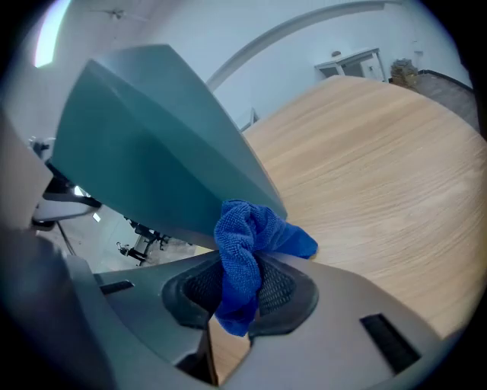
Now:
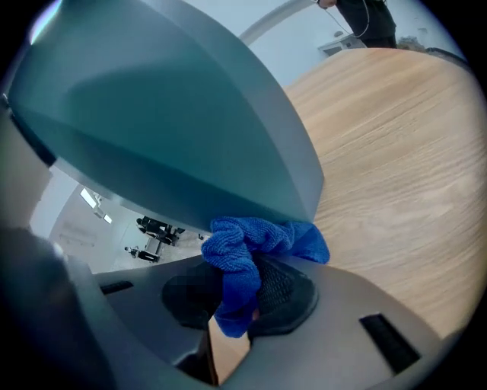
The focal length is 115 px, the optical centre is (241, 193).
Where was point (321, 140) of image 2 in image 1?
[291, 175]
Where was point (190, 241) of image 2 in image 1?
[179, 246]
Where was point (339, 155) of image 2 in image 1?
[300, 190]
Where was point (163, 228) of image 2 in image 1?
[152, 231]
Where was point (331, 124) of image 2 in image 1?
[301, 161]
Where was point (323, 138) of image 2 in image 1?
[292, 173]
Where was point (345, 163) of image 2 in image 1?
[301, 197]
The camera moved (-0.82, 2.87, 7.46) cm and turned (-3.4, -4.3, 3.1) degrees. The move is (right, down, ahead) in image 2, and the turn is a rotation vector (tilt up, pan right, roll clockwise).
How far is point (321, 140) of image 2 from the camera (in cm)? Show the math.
Match in image 1: (291, 175)
Lens distortion: too large to triangulate
Estimated depth ~ 16.6 cm
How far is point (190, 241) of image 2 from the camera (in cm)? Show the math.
Match in image 1: (179, 246)
Lens distortion: too large to triangulate
Estimated depth ~ 237.9 cm
